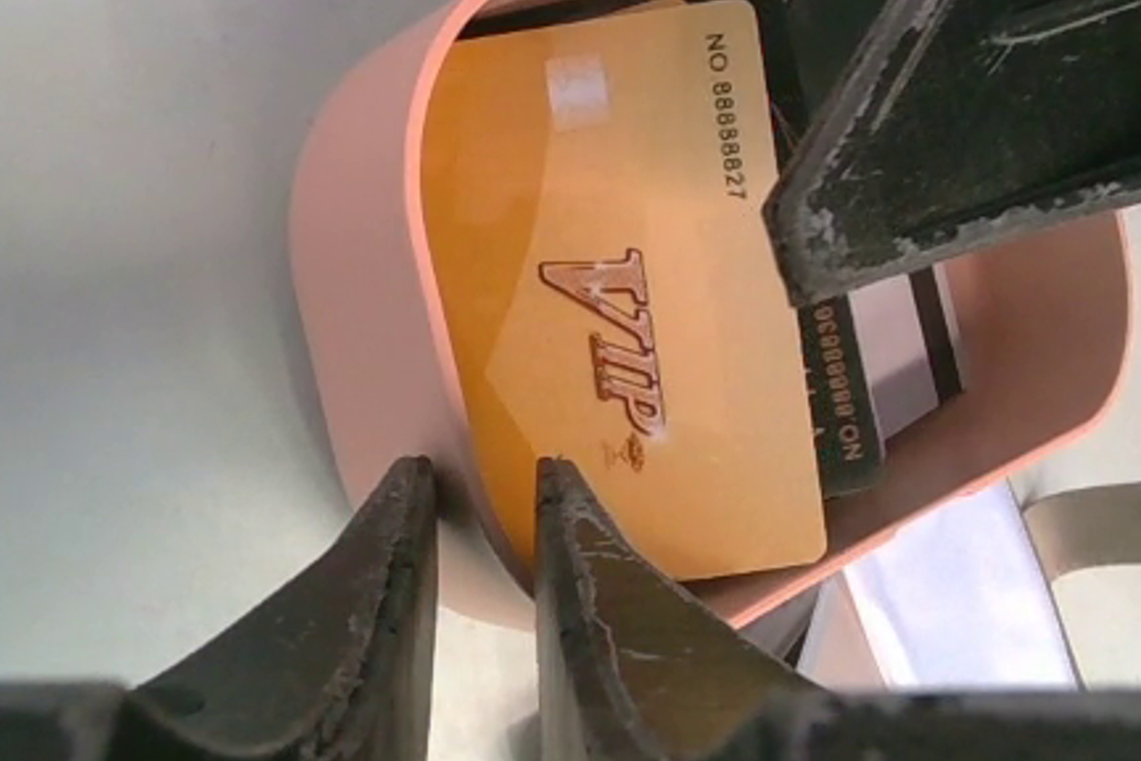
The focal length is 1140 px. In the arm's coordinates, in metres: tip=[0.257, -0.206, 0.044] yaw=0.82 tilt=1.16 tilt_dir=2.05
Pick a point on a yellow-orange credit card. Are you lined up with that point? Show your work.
Yellow-orange credit card: pixel (595, 138)
Where the gripper would land, going straight down: (484, 482)
Gap right in the image ≈ 0.019 m
Gap up in the image ≈ 0.050 m
Image right, in the arm's axes = (cos(yaw), sin(yaw)) = (cos(0.82), sin(0.82)) = (0.682, 0.731)
Image up, in the arm's axes = (-sin(yaw), cos(yaw)) = (-0.731, 0.682)
Move = gap right × image right + gap up × image up = 0.019 × (0.682, 0.731) + 0.050 × (-0.731, 0.682) = (-0.024, 0.048) m
Goal = tip + move = (0.257, -0.206) + (-0.024, 0.048) = (0.233, -0.158) m
Length of the move = √((-0.024)² + 0.048²) = 0.054 m
Lined up (within 0.02 m)? 0.054 ≥ 0.02, so no
